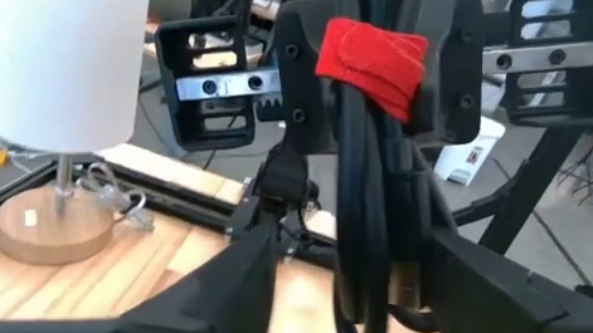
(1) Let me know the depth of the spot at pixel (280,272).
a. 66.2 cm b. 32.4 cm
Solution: a
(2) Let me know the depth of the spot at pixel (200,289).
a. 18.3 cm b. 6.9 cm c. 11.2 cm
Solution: b
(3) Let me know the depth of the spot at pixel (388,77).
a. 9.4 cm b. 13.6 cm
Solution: a
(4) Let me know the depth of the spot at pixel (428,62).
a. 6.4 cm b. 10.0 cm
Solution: b
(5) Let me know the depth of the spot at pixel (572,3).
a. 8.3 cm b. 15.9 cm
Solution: b
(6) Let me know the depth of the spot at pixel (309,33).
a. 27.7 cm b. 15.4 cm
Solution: b
